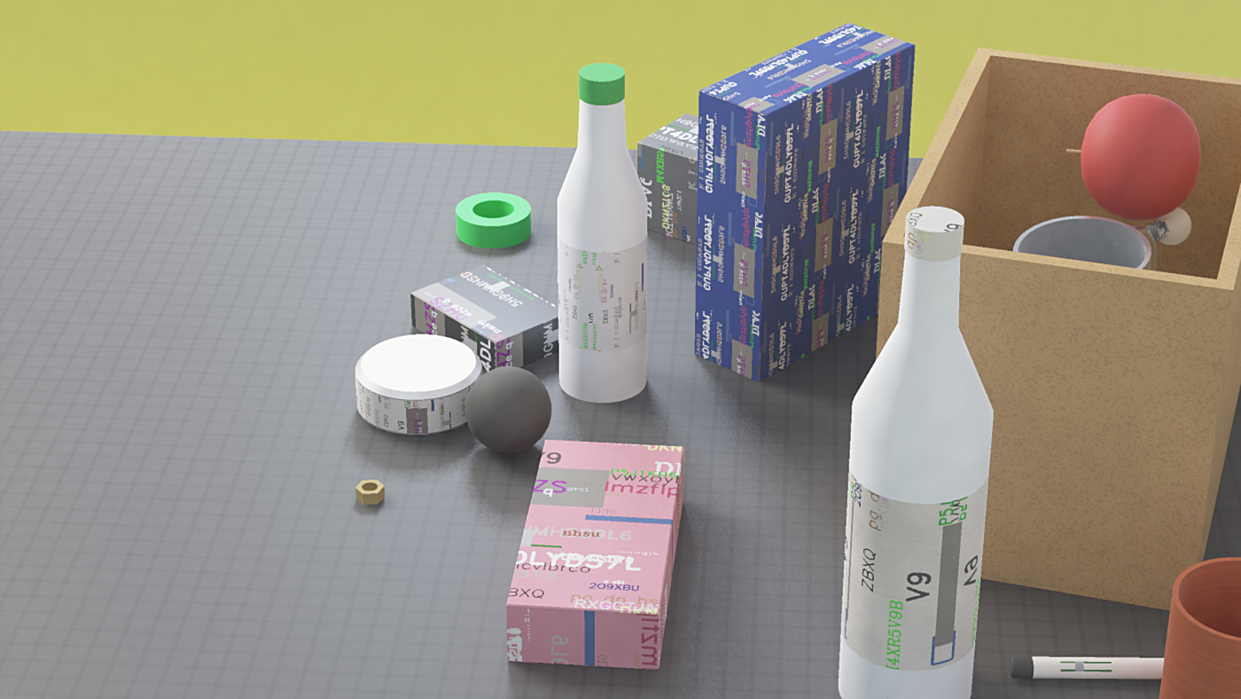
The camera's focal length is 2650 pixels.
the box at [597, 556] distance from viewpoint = 1.6 m.
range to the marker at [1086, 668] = 1.5 m.
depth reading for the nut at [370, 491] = 1.7 m.
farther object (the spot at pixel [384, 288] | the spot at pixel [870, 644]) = The spot at pixel [384, 288].
